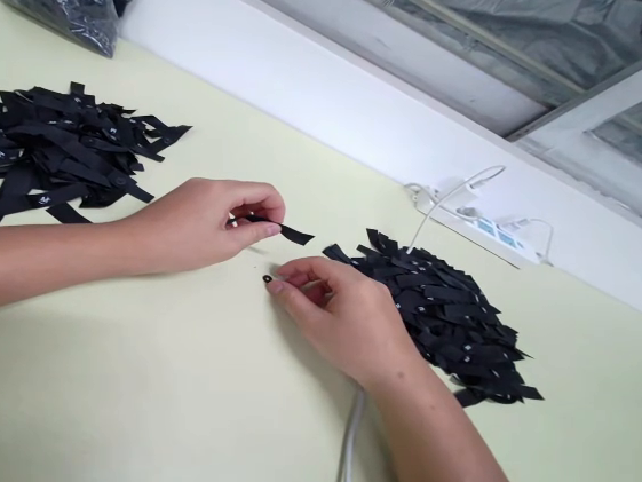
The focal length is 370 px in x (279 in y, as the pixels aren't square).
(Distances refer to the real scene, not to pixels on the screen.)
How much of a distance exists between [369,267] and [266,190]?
0.208 m

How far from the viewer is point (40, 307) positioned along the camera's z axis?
219 mm

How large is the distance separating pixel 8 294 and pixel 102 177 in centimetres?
16.4

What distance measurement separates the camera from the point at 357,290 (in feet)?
0.937

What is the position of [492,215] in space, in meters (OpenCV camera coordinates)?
(0.279, -0.062, 0.713)

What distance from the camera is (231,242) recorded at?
24.8cm

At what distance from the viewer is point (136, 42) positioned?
462 mm

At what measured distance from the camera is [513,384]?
446mm

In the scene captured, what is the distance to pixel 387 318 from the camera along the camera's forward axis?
0.284 metres

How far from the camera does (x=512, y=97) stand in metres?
0.651

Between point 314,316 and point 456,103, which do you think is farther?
point 456,103

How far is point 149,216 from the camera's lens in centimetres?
20.6

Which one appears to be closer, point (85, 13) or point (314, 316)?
point (314, 316)

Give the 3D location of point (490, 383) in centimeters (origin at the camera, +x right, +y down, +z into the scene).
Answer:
(15.4, 17.9, 42.5)

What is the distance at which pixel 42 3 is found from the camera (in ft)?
1.121

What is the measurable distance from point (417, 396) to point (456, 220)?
439 millimetres

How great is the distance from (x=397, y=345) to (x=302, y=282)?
0.104 meters

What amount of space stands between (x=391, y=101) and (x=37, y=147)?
0.491m

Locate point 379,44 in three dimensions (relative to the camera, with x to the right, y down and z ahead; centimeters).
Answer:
(9.3, -42.1, 59.4)

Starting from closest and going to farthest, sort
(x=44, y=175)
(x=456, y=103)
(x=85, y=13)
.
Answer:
(x=44, y=175)
(x=85, y=13)
(x=456, y=103)

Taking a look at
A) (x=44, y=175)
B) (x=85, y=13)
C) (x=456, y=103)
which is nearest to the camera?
(x=44, y=175)

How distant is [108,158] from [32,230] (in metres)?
0.156

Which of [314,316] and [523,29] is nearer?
[314,316]
